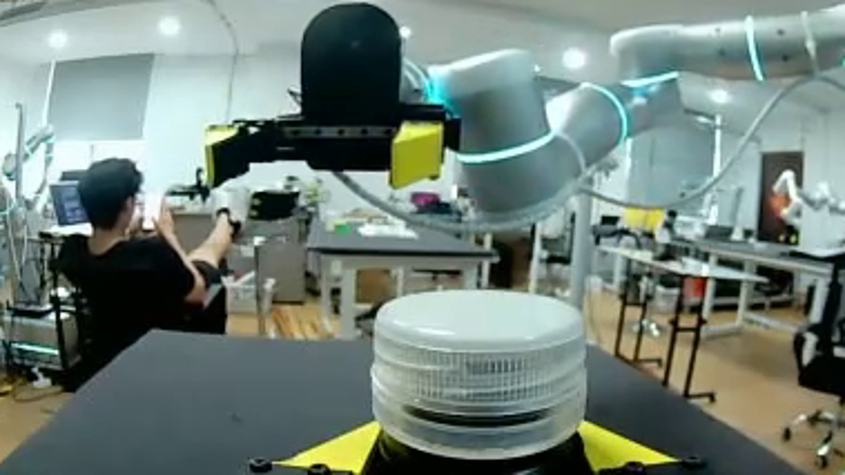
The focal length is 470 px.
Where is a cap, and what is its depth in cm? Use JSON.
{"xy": [476, 369], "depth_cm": 8.2}
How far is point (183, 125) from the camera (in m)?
4.625
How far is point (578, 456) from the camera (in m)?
0.097
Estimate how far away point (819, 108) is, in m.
4.447
